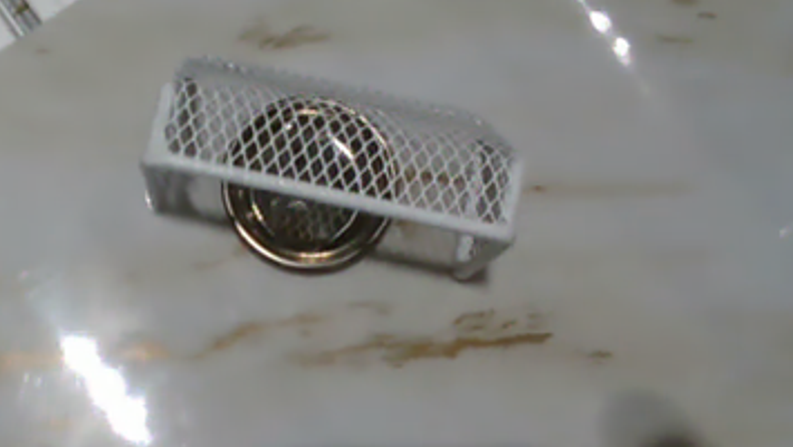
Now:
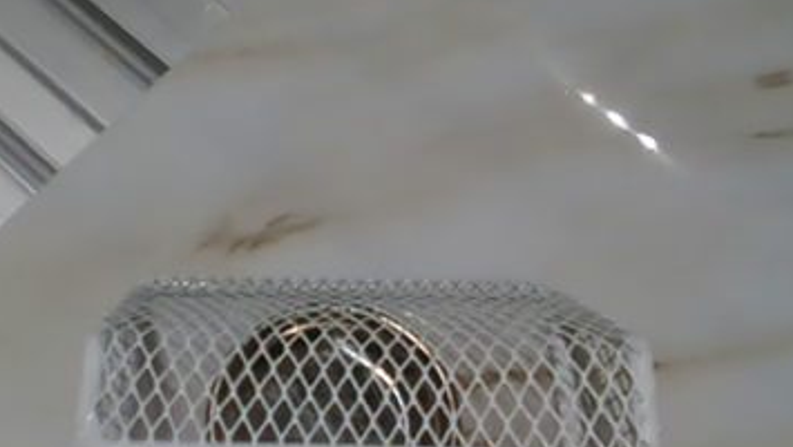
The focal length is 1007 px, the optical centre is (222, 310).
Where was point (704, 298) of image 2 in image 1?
[586, 148]
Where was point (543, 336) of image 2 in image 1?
[469, 153]
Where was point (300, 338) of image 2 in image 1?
[295, 120]
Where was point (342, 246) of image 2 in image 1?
[343, 59]
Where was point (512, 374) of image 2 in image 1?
[440, 177]
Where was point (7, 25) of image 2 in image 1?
out of view
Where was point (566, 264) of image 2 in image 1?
[498, 105]
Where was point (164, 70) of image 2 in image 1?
out of view
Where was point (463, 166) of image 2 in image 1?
[444, 16]
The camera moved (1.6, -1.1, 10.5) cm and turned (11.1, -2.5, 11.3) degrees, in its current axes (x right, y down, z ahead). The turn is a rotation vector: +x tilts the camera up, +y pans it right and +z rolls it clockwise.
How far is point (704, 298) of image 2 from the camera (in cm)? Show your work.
Same point in image 1: (586, 148)
Lens distortion: small
Without the rotation = (586, 148) rotated by (-11.1, 2.5, -11.3) degrees = (609, 270)
Disparity in x = 609 - 704 = -95 px
Pixels from centre = 609 - 222 = 387 px
Depth = (focal length · move right - pixels from centre · move ahead) / disparity = (1007 · 1.6 - 387 · 10.5) / (-95) = (1611.2 - 4063.5) / (-95) = -2452.3 / (-95) = 25.8 cm
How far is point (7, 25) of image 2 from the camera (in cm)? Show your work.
Same point in image 1: out of view, so can't triangulate
Depth by eye ≈ 30.0 cm
